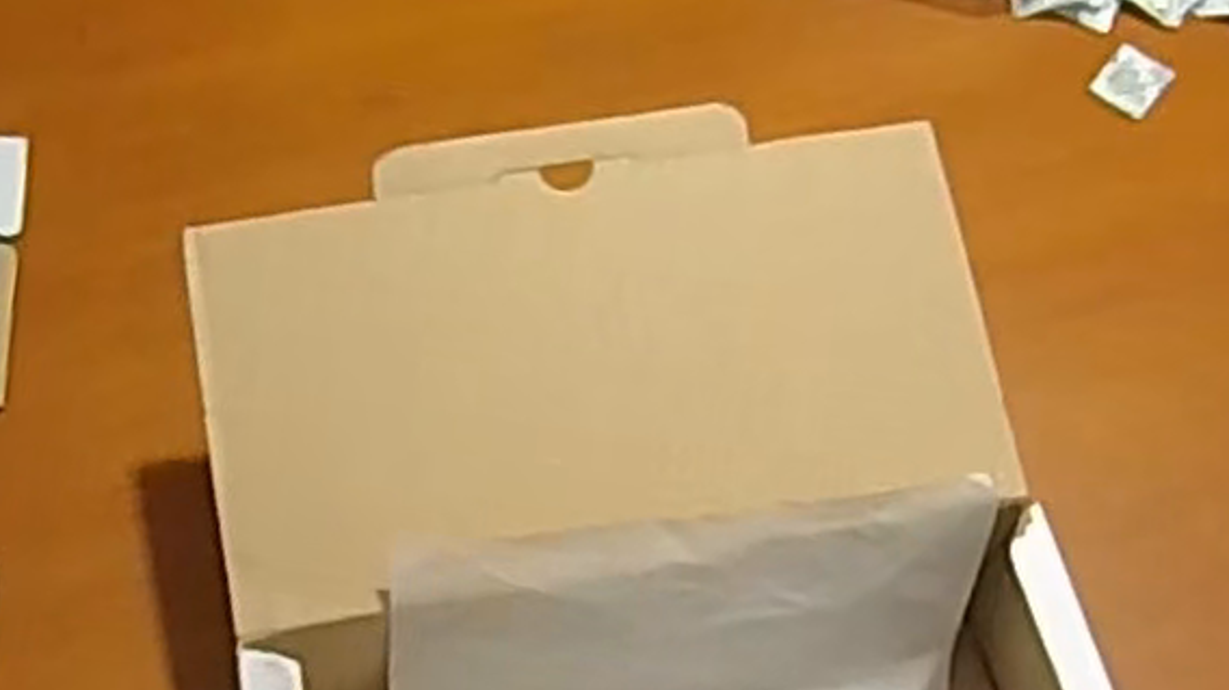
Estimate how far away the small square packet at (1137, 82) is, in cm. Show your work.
Edge pixels: (1103, 64), (1160, 102)
Actual size: about 3.4 cm
Apparent size = sqrt((1160 - 1103)^2 + (102 - 64)^2) = 69 px
Focal length: about 1560 px
Distance = focal length * actual size / apparent size = 1560 * 3.4 / 69 = 76.9 cm
